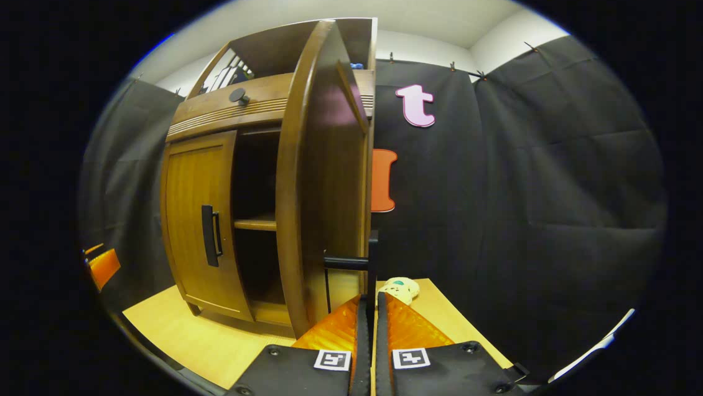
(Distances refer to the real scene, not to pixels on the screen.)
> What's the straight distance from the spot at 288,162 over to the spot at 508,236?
I'd say 123.2 cm.
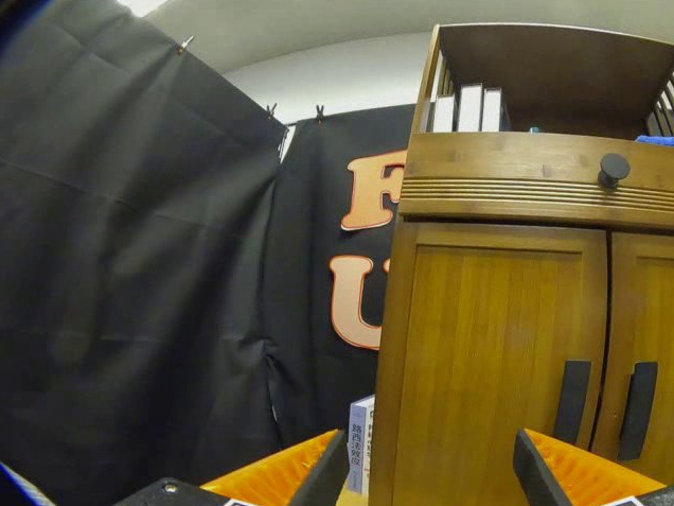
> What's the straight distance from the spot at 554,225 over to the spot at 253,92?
I'd say 233.8 cm.
